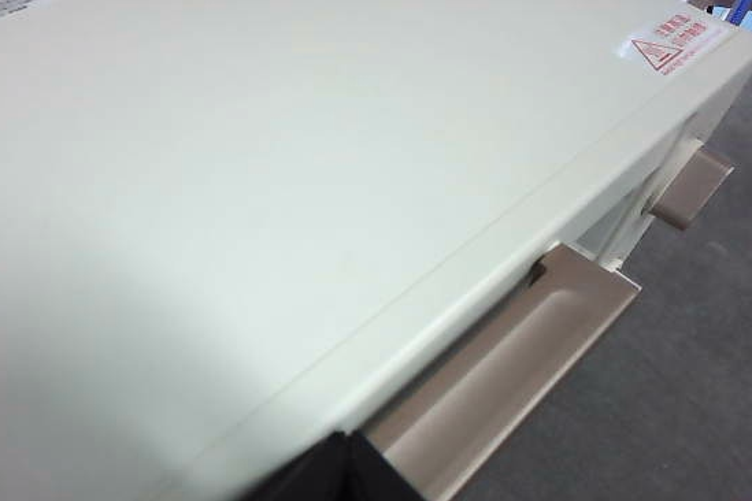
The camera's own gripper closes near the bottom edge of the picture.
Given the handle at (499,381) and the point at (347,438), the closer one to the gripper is the point.
